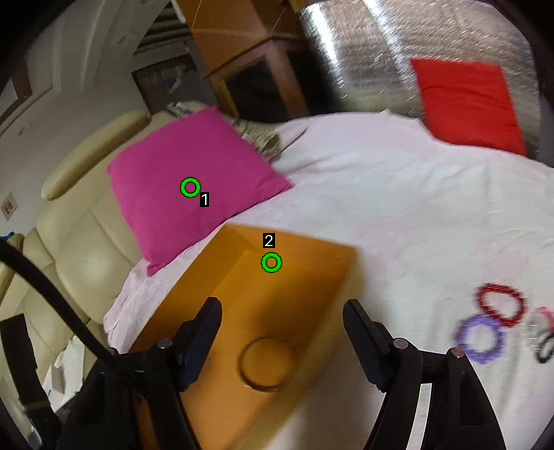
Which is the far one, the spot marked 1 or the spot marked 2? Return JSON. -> {"estimate": "spot marked 1"}
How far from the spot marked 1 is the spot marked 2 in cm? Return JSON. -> {"estimate_cm": 26}
